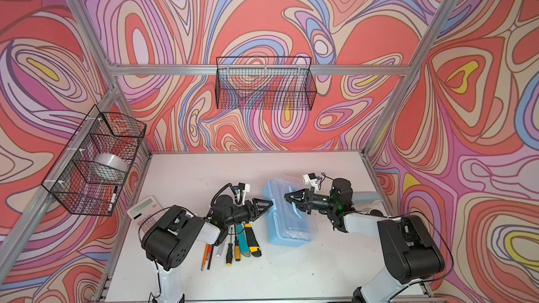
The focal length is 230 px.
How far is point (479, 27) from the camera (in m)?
0.668
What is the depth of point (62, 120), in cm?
70.3
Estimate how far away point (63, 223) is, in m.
0.702
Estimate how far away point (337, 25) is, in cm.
83.8
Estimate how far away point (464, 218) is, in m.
0.706
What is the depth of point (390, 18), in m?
0.813
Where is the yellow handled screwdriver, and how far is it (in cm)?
(237, 250), 87.4 cm
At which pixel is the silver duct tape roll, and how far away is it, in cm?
(113, 167), 71.4 cm
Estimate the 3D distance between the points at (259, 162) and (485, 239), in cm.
89.4
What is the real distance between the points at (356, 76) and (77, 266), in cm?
127.1
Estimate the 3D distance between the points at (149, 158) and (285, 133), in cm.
74.7
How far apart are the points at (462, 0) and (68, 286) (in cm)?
153.1
